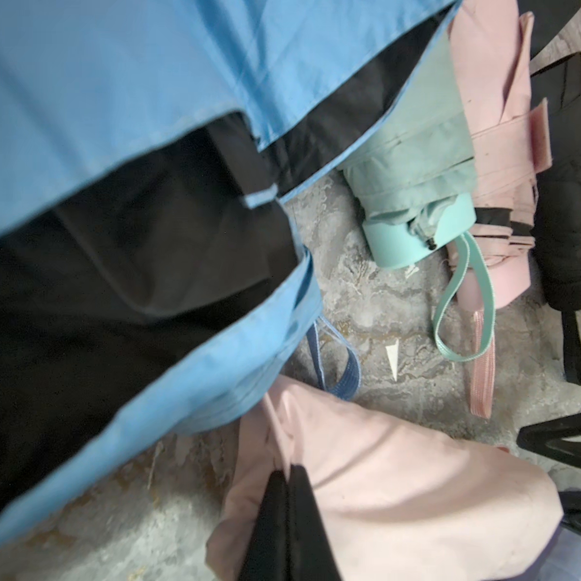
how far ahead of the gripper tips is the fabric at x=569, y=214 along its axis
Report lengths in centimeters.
16cm ahead.
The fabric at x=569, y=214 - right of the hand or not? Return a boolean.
True
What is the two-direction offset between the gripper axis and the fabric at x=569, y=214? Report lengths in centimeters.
It's 19cm right and 4cm up.
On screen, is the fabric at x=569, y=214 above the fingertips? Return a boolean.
True.
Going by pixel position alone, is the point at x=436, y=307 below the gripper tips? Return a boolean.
False.
